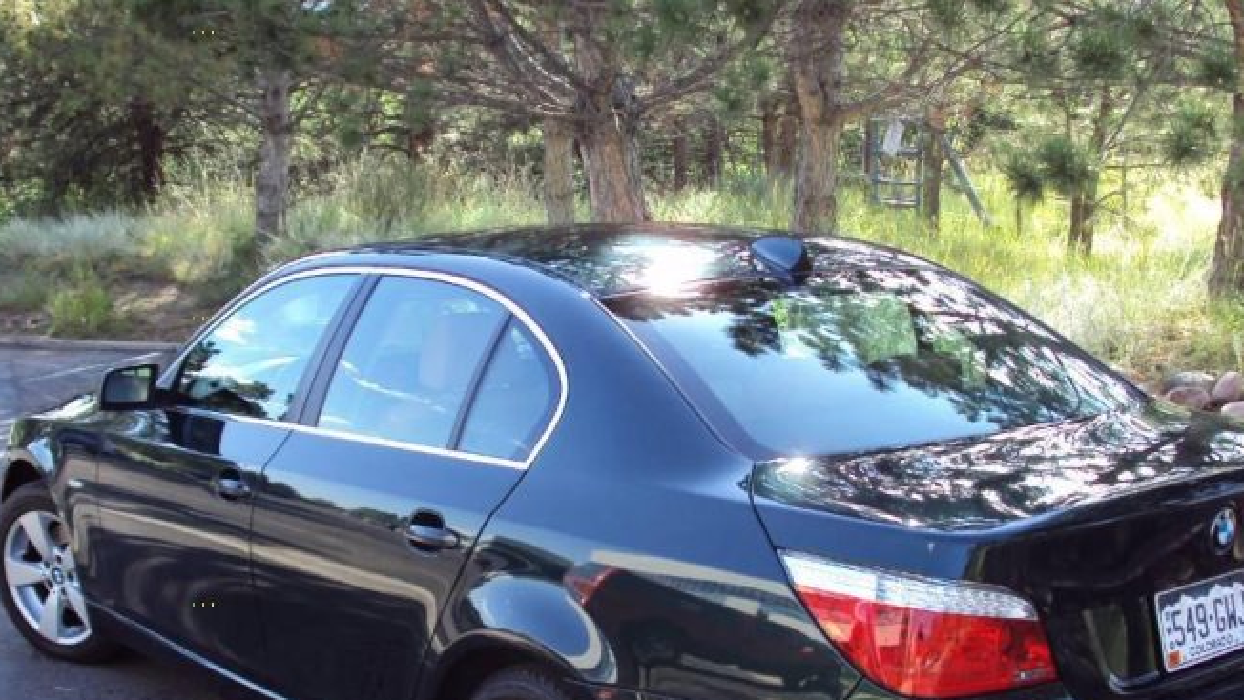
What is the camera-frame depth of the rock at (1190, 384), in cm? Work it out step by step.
Edges: (1162, 380), (1213, 382)
Actual span parallel to the image plane ≈ 29.3 cm
Span in pixels = sqrt((1213 - 1162)^2 + (382 - 380)^2) = 51 px
Focal length ≈ 1530 px
Depth = focal length * actual span / span in pixels = 1530 * 29.3 / 51 = 879.0 cm
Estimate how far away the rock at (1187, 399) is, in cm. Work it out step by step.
Edges: (1166, 392), (1208, 406)
Actual span parallel to the image plane ≈ 24.1 cm
Span in pixels = sqrt((1208 - 1166)^2 + (406 - 392)^2) = 44 px
Depth = focal length * actual span / span in pixels = 1530 * 24.1 / 44 = 838.0 cm
